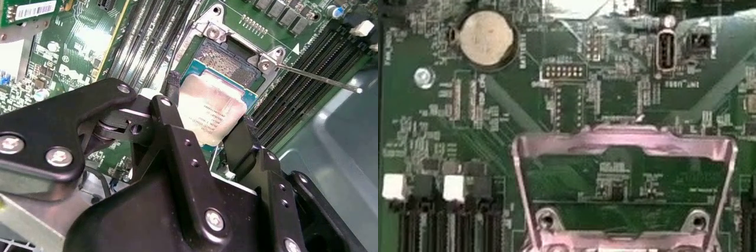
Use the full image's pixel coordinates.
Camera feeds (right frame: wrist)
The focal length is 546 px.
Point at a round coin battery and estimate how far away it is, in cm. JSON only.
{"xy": [488, 37], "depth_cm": 19.6}
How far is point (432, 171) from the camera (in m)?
0.200
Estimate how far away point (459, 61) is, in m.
0.202
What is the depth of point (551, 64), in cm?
20.2
